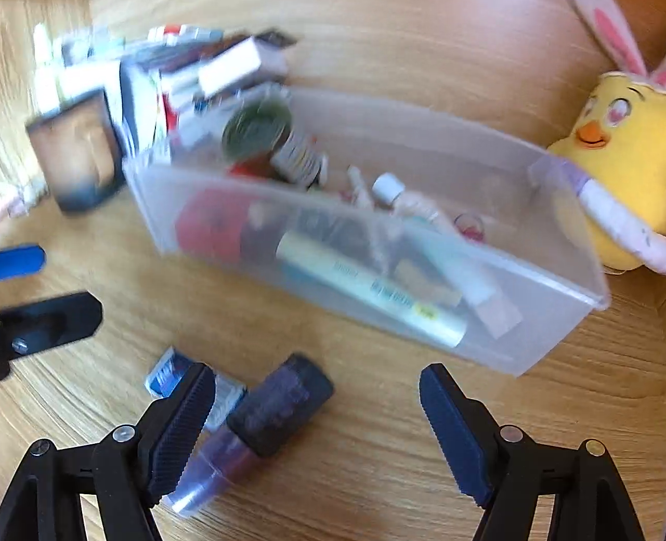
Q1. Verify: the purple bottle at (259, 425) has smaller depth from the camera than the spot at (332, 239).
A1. Yes

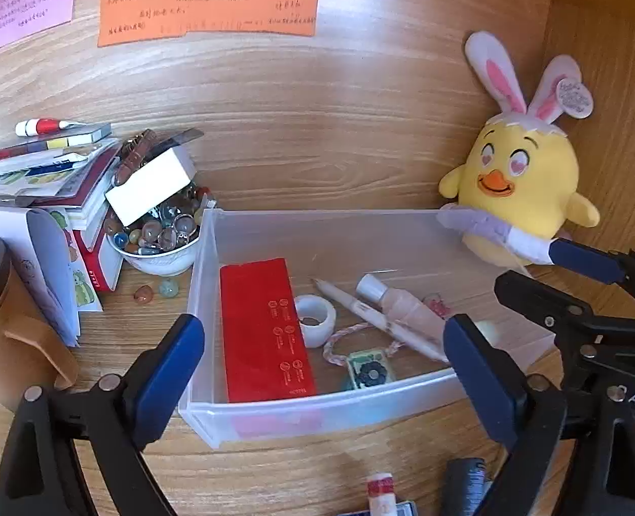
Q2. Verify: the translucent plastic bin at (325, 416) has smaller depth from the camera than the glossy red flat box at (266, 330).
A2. Yes

